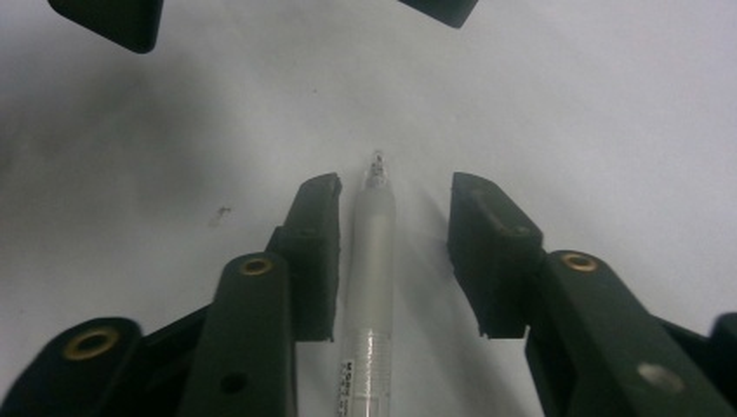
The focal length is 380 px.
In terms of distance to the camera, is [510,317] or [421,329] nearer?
[510,317]

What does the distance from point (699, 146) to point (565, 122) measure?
4.5 centimetres

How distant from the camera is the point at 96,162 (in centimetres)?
12.0

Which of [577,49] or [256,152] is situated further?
[577,49]

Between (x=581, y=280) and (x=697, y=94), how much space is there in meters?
0.126

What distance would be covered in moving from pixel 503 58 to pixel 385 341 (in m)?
0.116

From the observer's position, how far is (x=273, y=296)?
6.1cm

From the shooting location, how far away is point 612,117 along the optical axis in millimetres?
133

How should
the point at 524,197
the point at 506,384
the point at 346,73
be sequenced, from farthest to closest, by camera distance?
the point at 346,73 > the point at 524,197 > the point at 506,384

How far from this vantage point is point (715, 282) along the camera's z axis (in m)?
0.105

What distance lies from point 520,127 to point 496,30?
2.00 inches

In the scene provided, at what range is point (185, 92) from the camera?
5.30 inches

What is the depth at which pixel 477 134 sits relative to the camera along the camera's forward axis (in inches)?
5.05

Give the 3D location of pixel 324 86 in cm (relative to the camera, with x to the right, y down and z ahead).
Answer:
(-1.6, -4.5, 13.8)

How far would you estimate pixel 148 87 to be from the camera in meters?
0.135

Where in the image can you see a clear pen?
(369, 261)

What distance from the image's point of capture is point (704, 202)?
0.117 metres

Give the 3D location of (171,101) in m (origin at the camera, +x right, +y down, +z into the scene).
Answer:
(-0.069, -0.038, 0.133)
